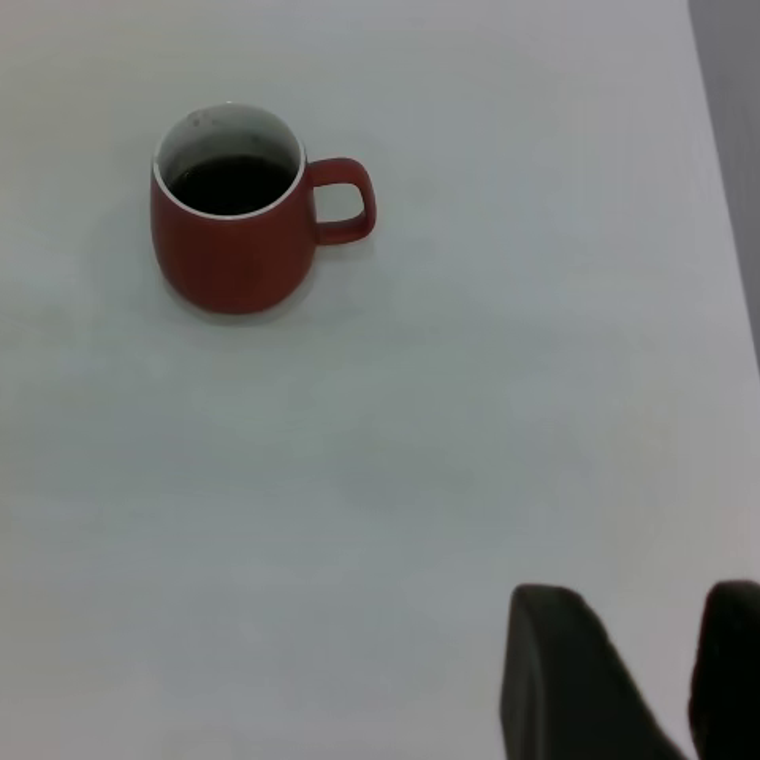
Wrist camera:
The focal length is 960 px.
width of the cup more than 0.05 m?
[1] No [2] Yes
[2]
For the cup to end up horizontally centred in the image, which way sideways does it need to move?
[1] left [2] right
[2]
